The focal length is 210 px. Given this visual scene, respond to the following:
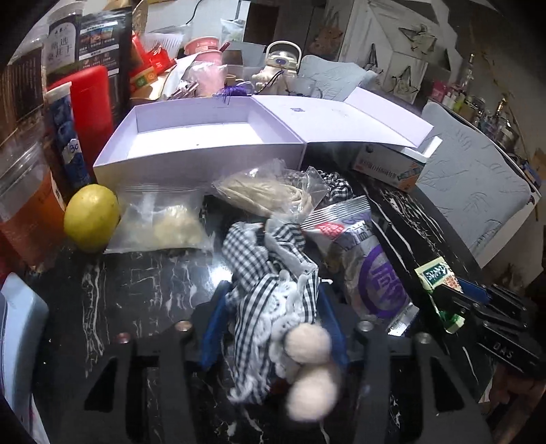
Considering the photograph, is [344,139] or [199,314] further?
[344,139]

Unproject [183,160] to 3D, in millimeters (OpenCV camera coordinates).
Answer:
(-81, -65, 173)

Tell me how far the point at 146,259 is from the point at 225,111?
0.30 metres

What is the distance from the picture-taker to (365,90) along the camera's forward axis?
35.7 centimetres

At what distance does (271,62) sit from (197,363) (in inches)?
23.49

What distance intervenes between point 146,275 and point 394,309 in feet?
0.62

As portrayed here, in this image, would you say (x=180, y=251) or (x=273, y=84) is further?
(x=273, y=84)

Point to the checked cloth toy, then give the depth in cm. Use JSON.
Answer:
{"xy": [273, 293], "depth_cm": 9.7}

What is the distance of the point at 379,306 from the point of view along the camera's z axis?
0.12 m

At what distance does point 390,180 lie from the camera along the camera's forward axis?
30.4 cm

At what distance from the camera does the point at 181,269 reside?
0.503 ft

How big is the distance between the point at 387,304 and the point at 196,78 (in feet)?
1.41

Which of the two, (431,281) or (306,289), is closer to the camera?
(306,289)

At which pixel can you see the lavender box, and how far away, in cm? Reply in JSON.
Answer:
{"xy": [204, 136], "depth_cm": 30.1}

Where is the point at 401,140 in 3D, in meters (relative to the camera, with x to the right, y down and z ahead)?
(0.212, -0.147, 0.272)

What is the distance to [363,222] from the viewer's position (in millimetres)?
140

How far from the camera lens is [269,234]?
0.393 feet

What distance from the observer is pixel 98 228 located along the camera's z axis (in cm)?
12.3

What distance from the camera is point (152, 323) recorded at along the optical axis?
0.12 metres
